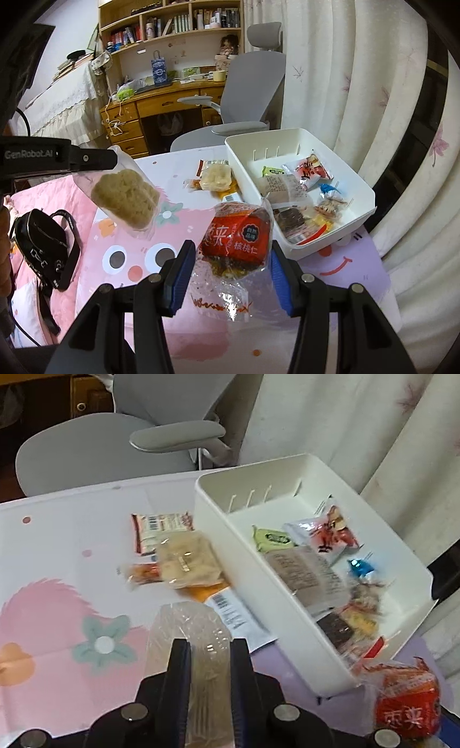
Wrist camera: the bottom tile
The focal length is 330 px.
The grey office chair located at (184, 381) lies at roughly 75.4 centimetres from the camera.
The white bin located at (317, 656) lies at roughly 32.7 centimetres from the camera.
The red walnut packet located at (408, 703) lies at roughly 16.0 centimetres from the camera.
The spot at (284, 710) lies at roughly 7.9 centimetres from the camera.
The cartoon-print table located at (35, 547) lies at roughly 38.4 centimetres from the camera.
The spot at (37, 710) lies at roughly 26.8 centimetres from the camera.
